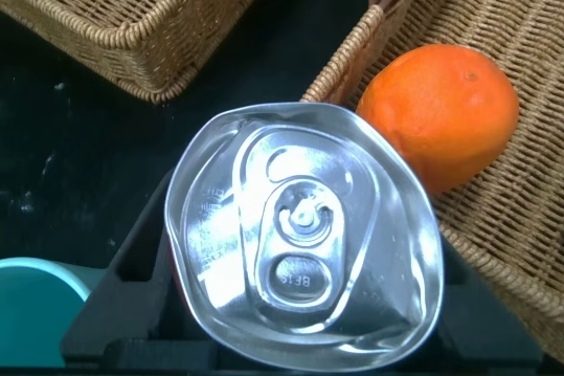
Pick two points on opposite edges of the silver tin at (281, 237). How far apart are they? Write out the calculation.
Real span ≈ 6.5 cm
Edge pixels: (170, 237), (440, 237)
Span in pixels = 440 - 170 = 270 px
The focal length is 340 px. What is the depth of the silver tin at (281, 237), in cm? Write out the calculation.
Depth = focal length · real span / span in pixels = 340 · 6.5 / 270 = 8.2 cm
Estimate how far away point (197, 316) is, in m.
0.076
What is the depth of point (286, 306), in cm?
7.6
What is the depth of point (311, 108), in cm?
8.9
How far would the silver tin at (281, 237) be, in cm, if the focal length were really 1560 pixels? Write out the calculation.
Depth = focal length · real span / span in pixels = 1560 · 6.5 / 270 = 37.6 cm
